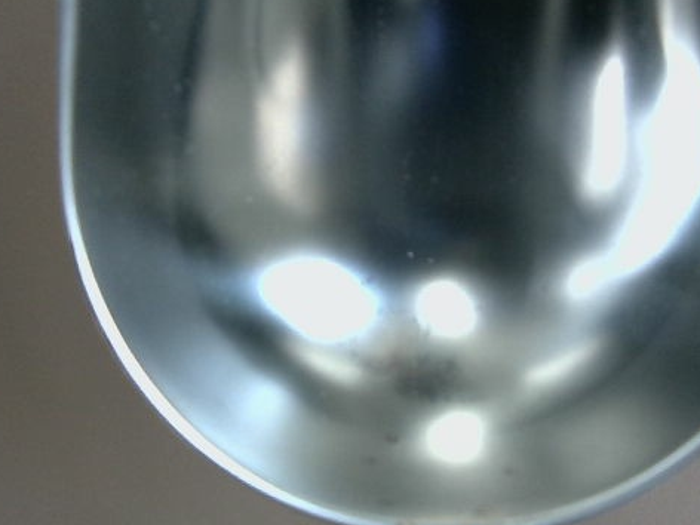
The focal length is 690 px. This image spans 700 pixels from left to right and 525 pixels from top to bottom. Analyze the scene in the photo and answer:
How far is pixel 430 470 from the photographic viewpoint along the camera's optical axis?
0.087 m

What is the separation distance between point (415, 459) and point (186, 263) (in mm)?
43

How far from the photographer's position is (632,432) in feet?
0.293

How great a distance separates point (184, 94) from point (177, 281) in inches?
1.09

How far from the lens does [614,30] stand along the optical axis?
4.06 inches

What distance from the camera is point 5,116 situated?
8.31 inches

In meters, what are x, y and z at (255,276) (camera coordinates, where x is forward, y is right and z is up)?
(0.103, -0.014, -0.002)

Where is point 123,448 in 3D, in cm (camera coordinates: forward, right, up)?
(23.3, -7.7, -6.3)

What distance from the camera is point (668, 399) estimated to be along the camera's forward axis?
0.092 meters

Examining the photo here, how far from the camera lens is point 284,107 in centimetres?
10.5

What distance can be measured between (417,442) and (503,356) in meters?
0.020

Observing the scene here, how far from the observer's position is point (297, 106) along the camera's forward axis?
0.105 m

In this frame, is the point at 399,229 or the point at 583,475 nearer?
the point at 583,475

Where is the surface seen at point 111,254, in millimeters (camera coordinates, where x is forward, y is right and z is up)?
(93, -32, 1)

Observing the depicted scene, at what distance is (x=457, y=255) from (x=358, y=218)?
0.64 inches

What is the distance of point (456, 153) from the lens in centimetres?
10.6

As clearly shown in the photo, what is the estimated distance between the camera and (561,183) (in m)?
0.105

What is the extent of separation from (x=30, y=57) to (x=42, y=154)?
1.13 inches

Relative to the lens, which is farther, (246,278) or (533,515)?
(246,278)

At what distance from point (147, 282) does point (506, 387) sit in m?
0.053

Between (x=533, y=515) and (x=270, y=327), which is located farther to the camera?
(x=270, y=327)
